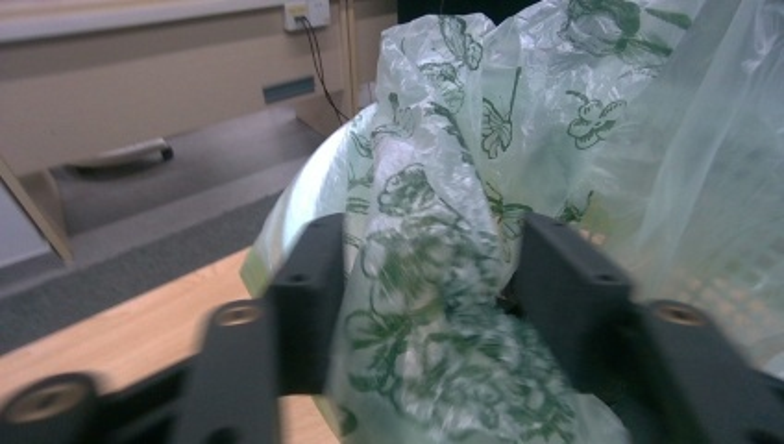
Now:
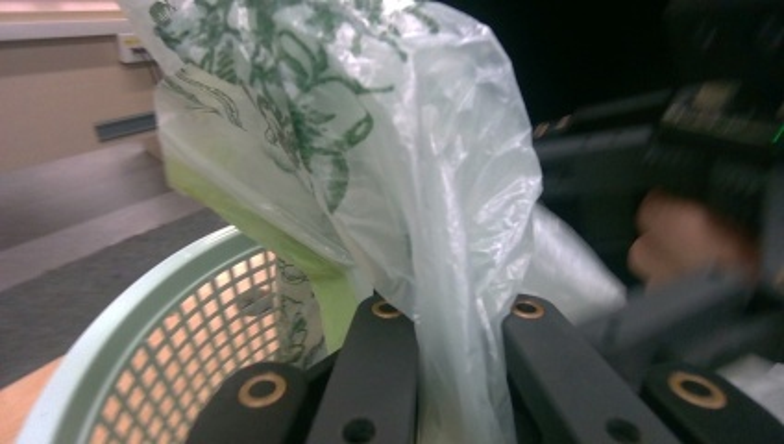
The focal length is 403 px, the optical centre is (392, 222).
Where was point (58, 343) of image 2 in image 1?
hidden
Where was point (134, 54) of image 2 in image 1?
[296, 22]
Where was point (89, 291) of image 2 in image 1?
[254, 230]
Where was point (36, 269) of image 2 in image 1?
[216, 209]
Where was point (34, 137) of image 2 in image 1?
[220, 98]
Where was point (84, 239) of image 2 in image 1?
[250, 189]
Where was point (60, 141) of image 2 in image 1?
[237, 102]
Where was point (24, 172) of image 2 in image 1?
[209, 134]
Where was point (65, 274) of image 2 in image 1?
[236, 216]
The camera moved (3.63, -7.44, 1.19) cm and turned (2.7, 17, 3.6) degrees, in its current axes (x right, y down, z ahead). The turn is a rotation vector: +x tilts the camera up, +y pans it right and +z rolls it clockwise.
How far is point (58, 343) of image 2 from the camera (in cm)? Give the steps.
Same point in image 1: hidden, so can't triangulate
Depth by eye: about 105.4 cm
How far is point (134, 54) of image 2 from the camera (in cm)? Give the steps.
Same point in image 1: (296, 22)
Lens distortion: small
Without the rotation = (296, 22) rotated by (-2.7, -17, -3.6) degrees = (146, 32)
Parallax in y = 32 - 54 = -22 px
Pixels from centre = 32 - 222 = -190 px
Depth = (focal length * move down - pixels from centre * move ahead) / parallax = (403 * (-7.44) - (-190) * 1.19) / (-22) = (-2998.32 - (-226.1)) / (-22) = -2772.22 / (-22) = 126.0 cm
